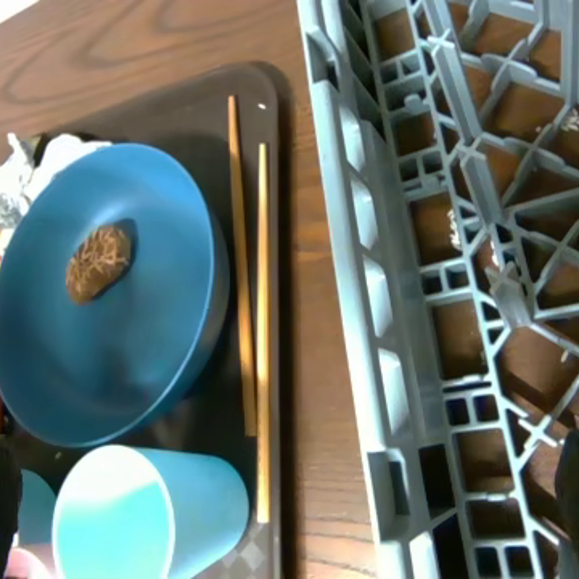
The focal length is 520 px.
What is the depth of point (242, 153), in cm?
37.0
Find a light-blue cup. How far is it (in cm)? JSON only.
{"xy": [180, 529], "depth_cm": 23.4}
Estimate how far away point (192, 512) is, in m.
0.246
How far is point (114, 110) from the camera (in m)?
0.442
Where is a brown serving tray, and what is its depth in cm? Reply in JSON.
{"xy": [174, 119], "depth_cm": 41.0}
